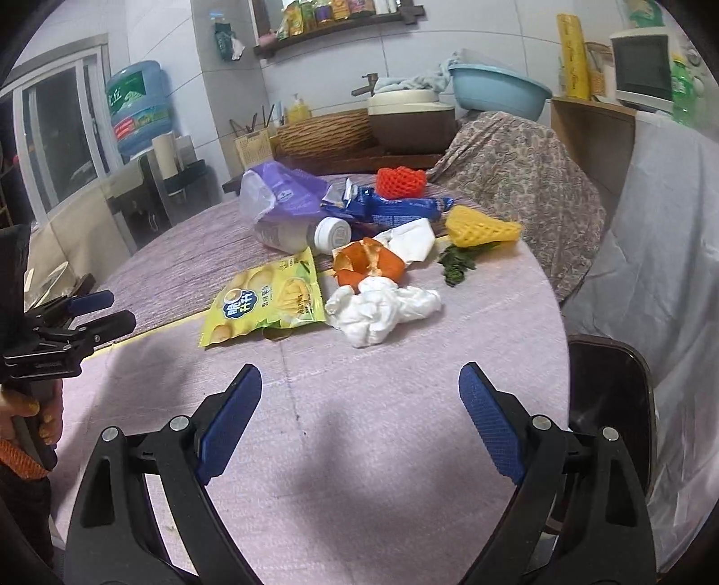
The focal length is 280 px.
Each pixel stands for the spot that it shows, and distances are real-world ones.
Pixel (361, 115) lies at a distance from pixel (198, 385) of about 0.841 meters.
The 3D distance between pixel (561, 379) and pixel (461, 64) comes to 0.863 meters.
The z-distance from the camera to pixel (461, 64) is 0.573 meters.
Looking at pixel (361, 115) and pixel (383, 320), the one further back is pixel (361, 115).
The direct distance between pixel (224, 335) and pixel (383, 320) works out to 0.143 meters.
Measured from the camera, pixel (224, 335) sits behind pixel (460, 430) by 0.082 meters.
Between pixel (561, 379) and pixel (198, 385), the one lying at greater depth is pixel (198, 385).
